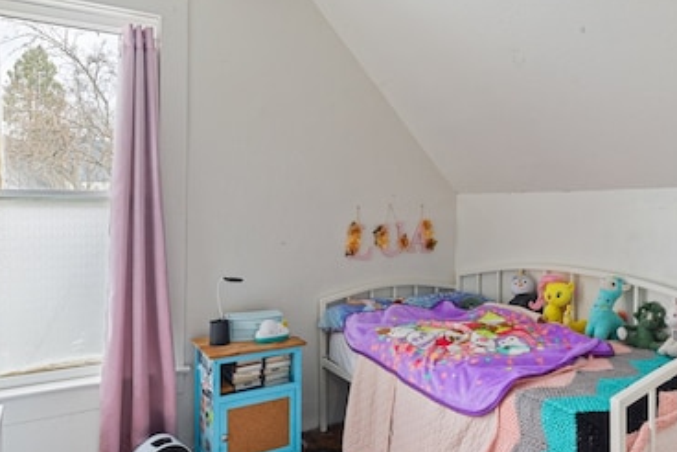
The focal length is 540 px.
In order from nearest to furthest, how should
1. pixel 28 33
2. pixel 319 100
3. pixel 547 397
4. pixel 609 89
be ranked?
pixel 547 397 → pixel 609 89 → pixel 28 33 → pixel 319 100

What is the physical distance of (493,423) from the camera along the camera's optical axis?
1.88 meters

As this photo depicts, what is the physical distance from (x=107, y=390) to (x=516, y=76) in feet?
7.73

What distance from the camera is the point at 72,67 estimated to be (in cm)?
265

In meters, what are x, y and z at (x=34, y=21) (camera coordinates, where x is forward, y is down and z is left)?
(2.56, -0.92, 1.34)

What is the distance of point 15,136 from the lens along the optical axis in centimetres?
255

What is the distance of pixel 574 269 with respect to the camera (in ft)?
9.31

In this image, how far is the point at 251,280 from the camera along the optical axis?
9.79 feet

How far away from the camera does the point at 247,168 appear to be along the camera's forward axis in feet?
9.68

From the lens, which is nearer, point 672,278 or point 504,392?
point 504,392

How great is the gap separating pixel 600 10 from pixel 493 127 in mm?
999

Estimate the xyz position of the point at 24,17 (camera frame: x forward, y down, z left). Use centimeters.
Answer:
(252, -92, 136)

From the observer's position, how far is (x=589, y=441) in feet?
5.10

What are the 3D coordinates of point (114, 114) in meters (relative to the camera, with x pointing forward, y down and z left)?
(2.65, -0.52, 1.03)

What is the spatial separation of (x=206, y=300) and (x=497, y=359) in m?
1.50

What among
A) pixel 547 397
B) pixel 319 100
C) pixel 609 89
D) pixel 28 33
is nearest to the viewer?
pixel 547 397

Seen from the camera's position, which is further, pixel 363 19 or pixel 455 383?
pixel 363 19

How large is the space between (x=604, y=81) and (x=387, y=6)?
3.75 ft

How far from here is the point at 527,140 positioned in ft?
9.15

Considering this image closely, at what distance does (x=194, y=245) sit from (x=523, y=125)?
5.87 ft

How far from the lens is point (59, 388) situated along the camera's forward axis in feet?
8.37

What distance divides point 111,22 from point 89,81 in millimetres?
302

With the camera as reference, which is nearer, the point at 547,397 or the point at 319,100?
the point at 547,397
